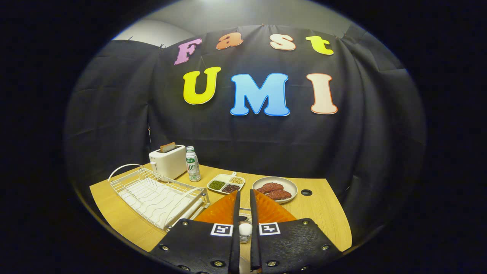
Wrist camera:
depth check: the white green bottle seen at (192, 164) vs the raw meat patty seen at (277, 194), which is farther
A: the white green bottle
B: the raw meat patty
A
